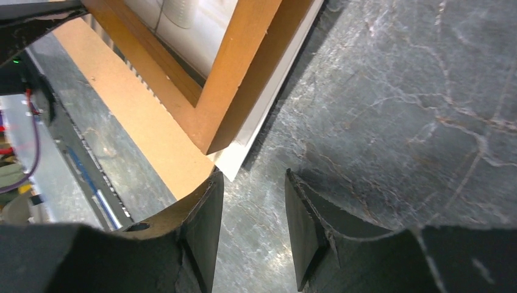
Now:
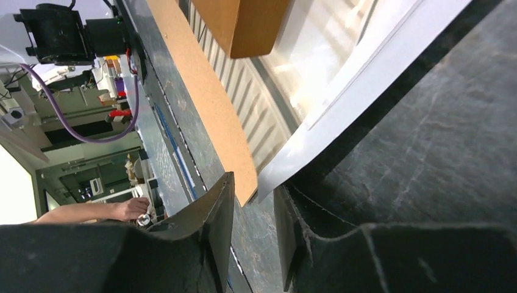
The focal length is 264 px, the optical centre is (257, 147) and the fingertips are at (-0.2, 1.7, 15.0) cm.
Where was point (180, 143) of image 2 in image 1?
[103, 187]
